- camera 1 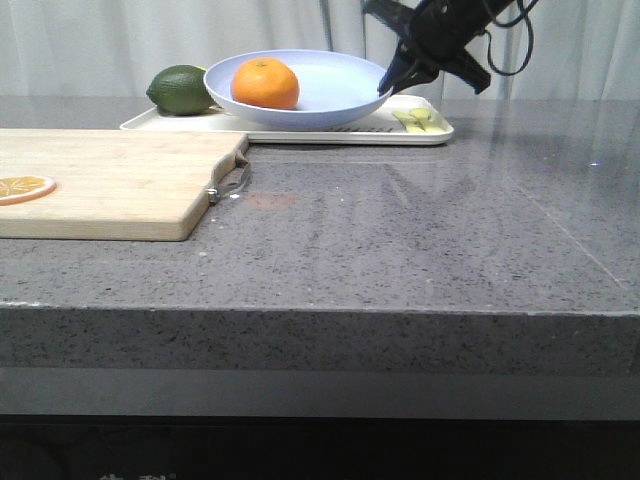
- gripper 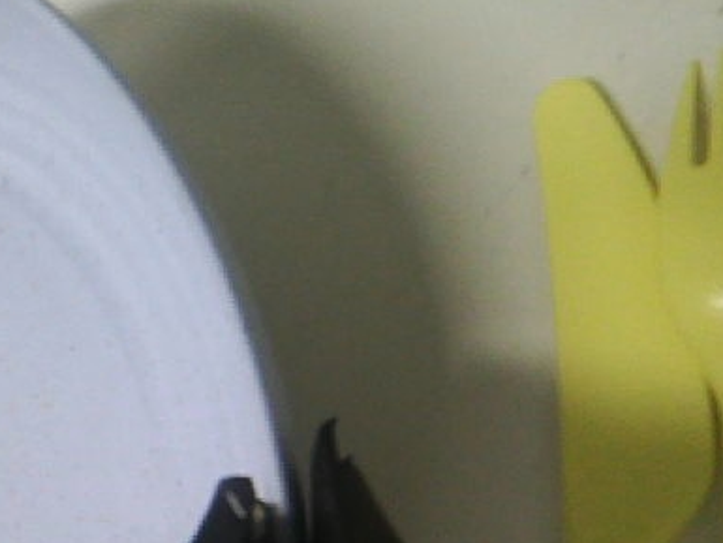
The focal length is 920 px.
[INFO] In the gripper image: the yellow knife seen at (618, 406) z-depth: 5.6 inches
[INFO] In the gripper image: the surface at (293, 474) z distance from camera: 4.2 inches
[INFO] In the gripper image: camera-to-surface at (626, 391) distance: 5.6 inches
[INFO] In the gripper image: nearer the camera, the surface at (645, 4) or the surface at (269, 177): The surface at (645, 4)
